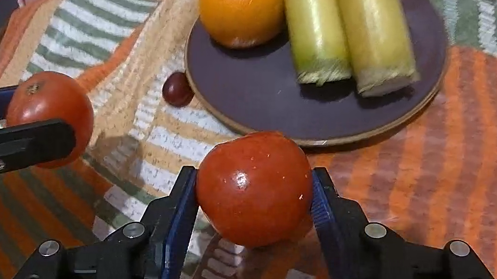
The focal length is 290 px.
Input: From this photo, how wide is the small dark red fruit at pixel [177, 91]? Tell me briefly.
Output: Roughly 0.020 metres.
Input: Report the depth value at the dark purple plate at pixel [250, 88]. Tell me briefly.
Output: About 0.193 metres.
